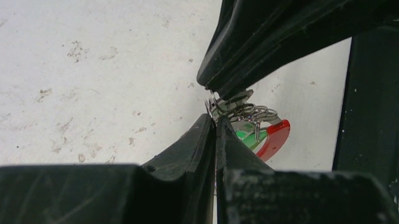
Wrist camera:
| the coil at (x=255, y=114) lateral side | Right |
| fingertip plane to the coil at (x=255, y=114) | 0.5 inches |
